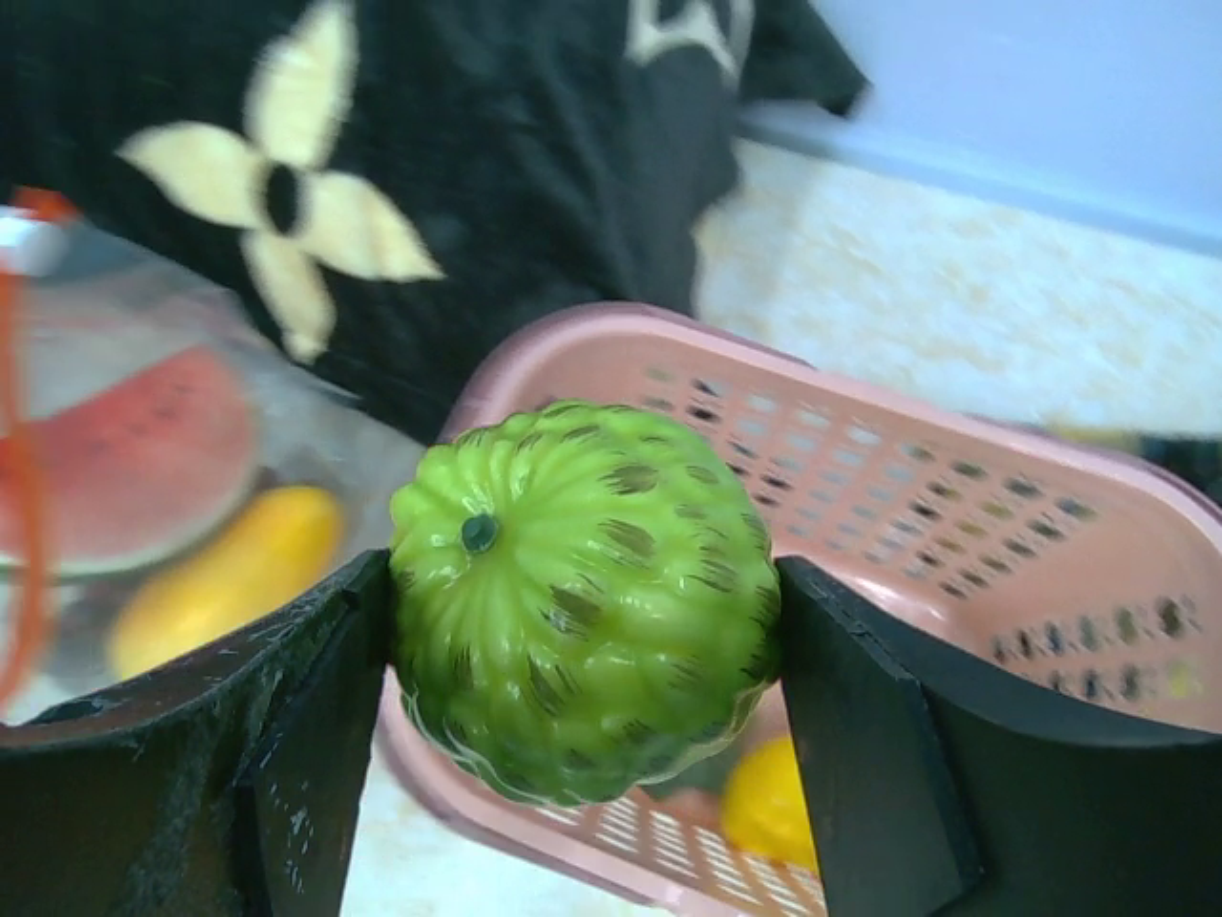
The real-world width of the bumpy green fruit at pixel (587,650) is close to 65 millimetres.
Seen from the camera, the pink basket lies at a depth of 330 millimetres.
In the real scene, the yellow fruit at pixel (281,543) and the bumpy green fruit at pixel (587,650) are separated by 278 millimetres, point to point.
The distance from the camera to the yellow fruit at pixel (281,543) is 346 millimetres.
